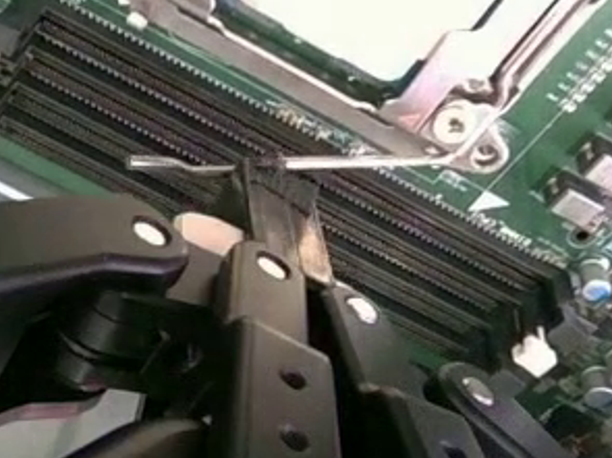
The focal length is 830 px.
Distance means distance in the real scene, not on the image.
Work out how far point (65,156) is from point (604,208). 12.2 centimeters
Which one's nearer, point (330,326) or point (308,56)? point (330,326)
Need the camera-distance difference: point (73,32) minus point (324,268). 3.0 centimeters
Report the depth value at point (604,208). 19.0 centimeters
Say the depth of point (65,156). 19.0 centimeters
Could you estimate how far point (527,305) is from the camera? 20.2 centimeters
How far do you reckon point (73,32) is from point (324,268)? 7.7 centimeters
